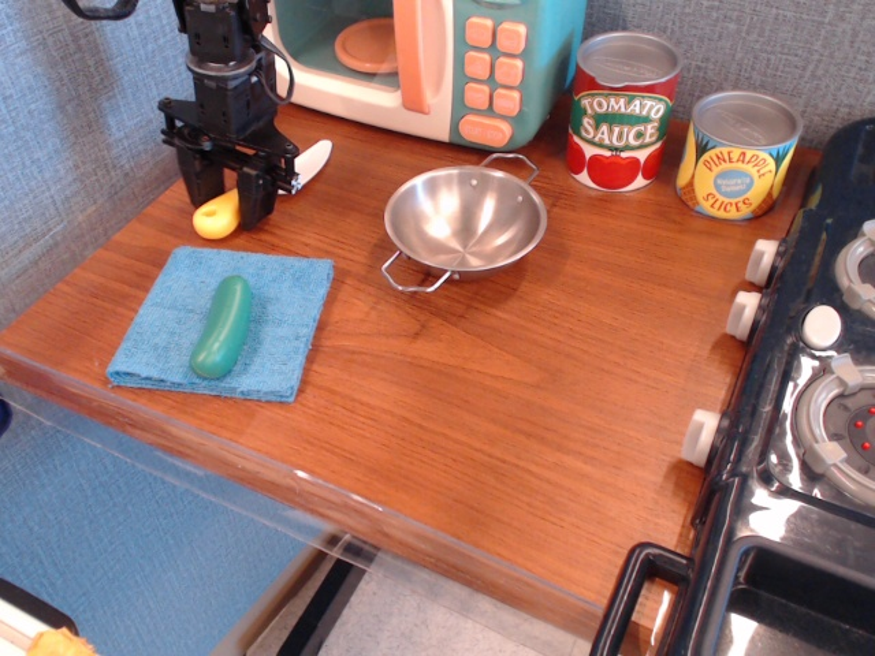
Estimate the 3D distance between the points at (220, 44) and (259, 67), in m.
0.034
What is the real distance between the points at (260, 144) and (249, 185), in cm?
2.7
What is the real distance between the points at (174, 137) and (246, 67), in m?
0.080
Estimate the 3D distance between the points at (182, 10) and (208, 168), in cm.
10.9
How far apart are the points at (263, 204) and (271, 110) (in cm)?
6.0
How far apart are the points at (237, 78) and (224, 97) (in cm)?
1.3
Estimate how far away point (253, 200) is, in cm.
51.8
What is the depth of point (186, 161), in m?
0.527
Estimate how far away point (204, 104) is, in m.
0.494
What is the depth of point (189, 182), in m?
0.538
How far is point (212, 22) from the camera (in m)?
0.455
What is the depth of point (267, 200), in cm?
54.1
